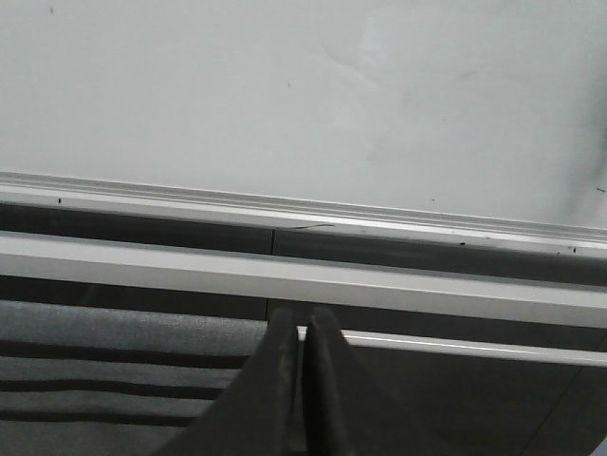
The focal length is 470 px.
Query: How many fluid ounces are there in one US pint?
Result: 16 US fluid ounces
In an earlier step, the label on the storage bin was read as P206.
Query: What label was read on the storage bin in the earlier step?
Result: The label on the storage bin was read as P206.
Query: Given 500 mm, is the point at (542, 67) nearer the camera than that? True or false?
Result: True
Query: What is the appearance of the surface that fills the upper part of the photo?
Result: It is a plain, pale white or light grey surface with a few small dark marks.
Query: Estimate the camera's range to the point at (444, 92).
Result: 219 mm
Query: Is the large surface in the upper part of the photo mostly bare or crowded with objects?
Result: Mostly bare
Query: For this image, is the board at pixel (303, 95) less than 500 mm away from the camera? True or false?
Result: True
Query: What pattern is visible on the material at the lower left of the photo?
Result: It has dark, roughly horizontal bands across a grey background.
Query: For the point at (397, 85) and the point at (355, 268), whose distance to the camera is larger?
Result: The point at (355, 268)
